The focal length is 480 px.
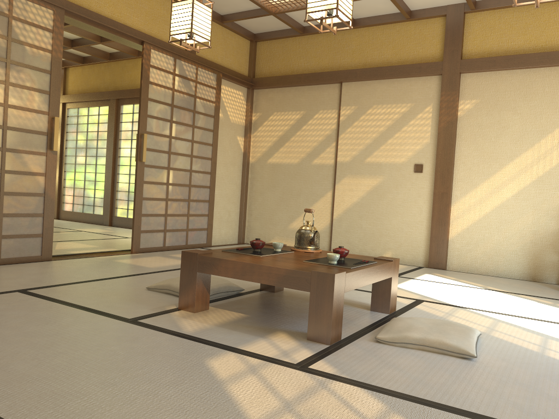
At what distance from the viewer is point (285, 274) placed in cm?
249

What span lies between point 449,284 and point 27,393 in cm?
371

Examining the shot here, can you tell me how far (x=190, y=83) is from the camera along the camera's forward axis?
5.78 m

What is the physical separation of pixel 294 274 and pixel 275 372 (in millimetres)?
612

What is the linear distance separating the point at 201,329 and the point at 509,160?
13.5ft

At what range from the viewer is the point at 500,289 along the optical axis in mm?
4322

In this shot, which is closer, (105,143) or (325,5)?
(325,5)

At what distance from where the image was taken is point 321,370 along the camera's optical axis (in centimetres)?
201

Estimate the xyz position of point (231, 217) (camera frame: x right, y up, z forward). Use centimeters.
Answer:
(-68, -11, 681)

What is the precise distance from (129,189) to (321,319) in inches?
261

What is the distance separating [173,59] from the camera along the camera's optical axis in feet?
18.1

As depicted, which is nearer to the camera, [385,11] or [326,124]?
[385,11]

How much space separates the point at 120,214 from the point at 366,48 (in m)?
4.99

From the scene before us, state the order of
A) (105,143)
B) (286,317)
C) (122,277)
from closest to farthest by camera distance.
(286,317), (122,277), (105,143)

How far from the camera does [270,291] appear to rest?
357 cm

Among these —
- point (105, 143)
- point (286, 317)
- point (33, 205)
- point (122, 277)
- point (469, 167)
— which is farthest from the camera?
point (105, 143)

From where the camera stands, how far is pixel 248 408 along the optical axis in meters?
1.60

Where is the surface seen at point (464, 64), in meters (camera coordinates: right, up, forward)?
(2.06, 1.62, 5.37)

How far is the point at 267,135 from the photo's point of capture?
22.5 feet

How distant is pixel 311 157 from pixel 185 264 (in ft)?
12.8

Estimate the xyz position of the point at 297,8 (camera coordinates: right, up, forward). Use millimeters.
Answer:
(207, 2347, 5649)

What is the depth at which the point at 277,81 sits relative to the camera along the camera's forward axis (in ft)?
21.9

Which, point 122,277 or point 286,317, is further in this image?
point 122,277
